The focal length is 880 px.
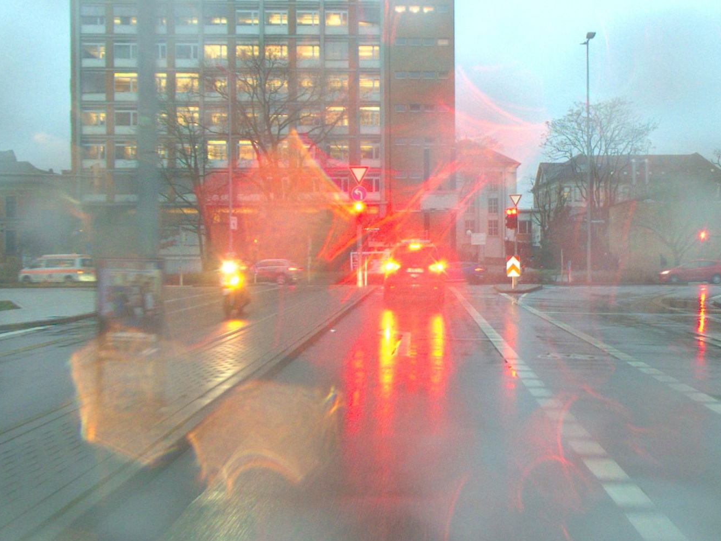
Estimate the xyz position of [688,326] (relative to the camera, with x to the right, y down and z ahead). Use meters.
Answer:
(10.24, 1.67, 26.90)

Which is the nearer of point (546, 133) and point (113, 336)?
point (113, 336)

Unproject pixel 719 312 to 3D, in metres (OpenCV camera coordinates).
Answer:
(11.09, 1.23, 26.58)

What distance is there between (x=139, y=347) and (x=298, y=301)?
26954 millimetres

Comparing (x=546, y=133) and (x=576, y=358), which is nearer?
(x=576, y=358)

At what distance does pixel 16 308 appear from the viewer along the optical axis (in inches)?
1057

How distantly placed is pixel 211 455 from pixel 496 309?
93.2 ft

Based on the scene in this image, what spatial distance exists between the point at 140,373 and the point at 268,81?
27276 mm

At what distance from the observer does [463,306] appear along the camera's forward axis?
34.5m

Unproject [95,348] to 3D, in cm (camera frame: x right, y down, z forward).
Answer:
(-231, 65, 797)

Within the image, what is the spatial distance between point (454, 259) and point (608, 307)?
6285 mm

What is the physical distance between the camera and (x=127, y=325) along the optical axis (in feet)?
26.5

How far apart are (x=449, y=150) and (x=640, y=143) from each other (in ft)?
30.2

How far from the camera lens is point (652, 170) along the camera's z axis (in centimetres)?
2704

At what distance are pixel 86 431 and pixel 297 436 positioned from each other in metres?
1.66

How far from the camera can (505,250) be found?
34.4 meters

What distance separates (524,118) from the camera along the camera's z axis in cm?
3693

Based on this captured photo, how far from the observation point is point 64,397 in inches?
363

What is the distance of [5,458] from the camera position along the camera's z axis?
6.08 metres

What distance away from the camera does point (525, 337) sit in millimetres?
34141

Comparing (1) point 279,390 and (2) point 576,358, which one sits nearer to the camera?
(1) point 279,390

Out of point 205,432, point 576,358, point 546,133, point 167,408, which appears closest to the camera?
point 205,432

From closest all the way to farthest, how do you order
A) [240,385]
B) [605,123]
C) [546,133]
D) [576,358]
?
1. [240,385]
2. [605,123]
3. [576,358]
4. [546,133]
